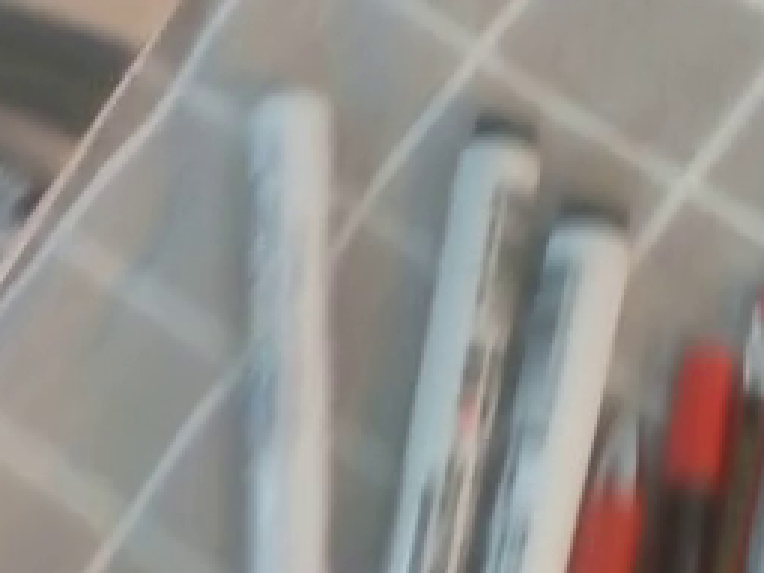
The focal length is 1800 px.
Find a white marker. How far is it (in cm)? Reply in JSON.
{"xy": [287, 141], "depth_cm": 33.4}
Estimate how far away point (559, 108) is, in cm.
34.3
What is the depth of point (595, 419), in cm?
32.0
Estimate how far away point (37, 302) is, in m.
0.346
